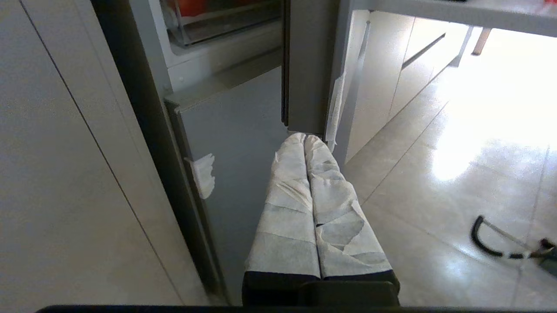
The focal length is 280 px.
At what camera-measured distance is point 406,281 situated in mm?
968

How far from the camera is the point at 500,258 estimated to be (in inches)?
41.34

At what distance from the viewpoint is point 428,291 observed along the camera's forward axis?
37.22 inches
